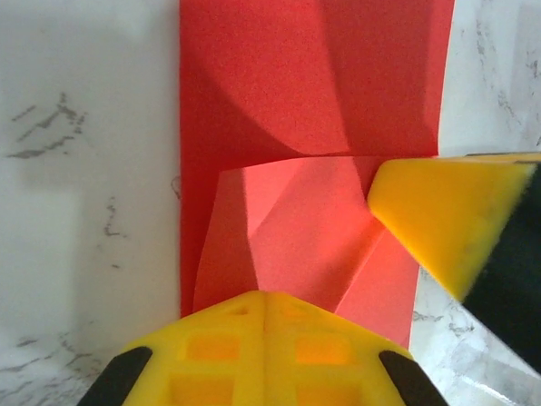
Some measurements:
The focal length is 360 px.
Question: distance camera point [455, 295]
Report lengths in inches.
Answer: ~3 inches.

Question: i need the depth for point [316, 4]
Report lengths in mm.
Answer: ~86 millimeters.

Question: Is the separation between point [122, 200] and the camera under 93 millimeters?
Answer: Yes.

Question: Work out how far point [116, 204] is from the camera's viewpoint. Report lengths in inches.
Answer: ~3 inches.

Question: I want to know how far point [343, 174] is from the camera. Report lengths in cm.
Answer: ~10 centimeters.

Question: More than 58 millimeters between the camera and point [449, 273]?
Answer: Yes.

